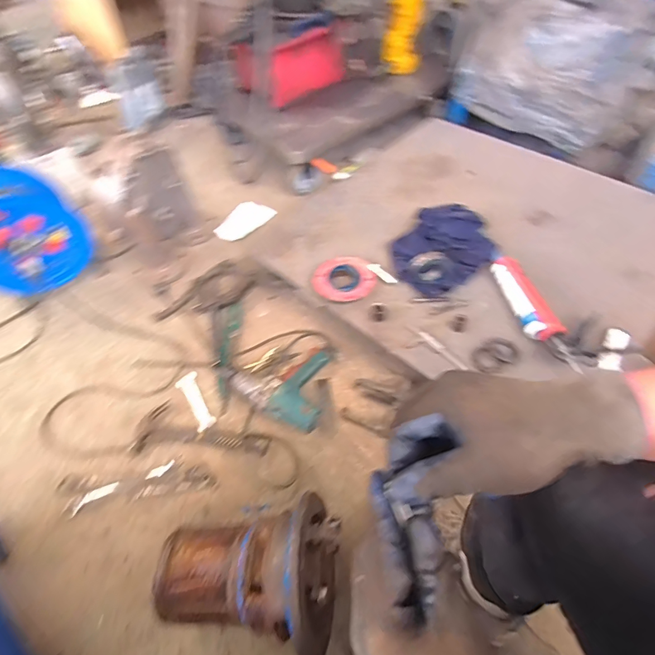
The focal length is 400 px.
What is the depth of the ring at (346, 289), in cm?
105.4
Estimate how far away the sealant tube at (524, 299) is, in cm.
96.9
